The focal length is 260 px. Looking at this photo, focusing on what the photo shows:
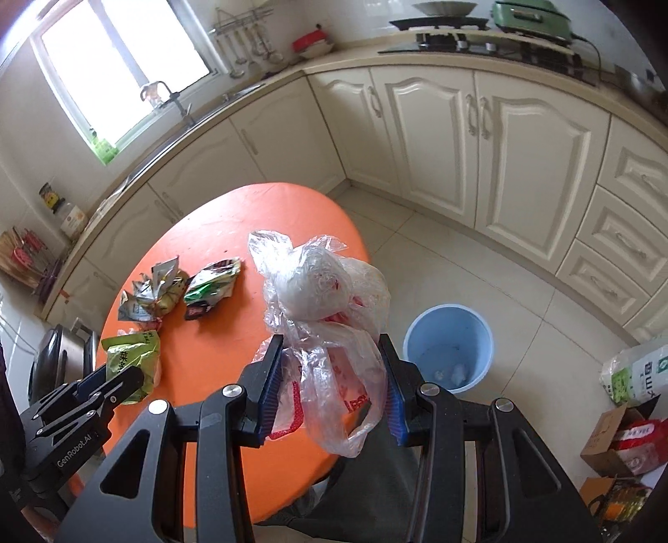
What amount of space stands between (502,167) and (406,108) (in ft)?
1.241

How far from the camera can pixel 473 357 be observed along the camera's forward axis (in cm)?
66.4

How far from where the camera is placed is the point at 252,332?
247 mm

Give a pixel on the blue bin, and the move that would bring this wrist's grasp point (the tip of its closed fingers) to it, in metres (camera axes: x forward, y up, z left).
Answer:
(449, 346), offset (0.616, -0.195, -0.387)

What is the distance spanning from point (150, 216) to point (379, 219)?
105.0 cm

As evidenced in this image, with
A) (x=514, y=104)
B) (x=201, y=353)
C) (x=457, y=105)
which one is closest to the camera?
(x=201, y=353)

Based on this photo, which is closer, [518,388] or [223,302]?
[223,302]

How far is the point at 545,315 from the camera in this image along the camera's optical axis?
0.691 metres

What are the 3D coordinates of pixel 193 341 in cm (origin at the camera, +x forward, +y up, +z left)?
(27.0, -7.9, 16.1)

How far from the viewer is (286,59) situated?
3.768 ft

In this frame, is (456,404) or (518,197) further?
(518,197)

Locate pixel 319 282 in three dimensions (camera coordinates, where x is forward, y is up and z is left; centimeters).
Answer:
(9.8, -0.3, 0.4)

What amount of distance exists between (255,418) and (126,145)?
61.41 inches

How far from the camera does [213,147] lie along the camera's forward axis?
870mm

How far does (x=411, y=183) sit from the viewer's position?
1029 millimetres

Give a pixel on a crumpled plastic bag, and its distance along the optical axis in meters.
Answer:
(321,301), 0.098 meters

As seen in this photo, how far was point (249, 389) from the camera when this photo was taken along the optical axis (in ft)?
0.243

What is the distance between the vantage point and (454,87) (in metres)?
0.523

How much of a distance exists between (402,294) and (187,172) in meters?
0.985
